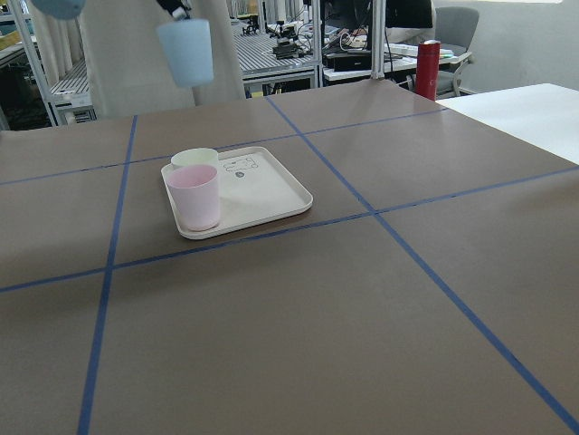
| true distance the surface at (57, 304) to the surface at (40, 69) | 61.3 inches. |
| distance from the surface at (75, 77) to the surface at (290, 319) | 81.6 inches. |
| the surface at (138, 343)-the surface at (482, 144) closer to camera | The surface at (138, 343). |
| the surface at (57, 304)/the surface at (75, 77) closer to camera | The surface at (57, 304). |
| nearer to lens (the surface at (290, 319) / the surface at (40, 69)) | The surface at (290, 319). |
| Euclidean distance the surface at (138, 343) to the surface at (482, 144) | 29.0 inches. |
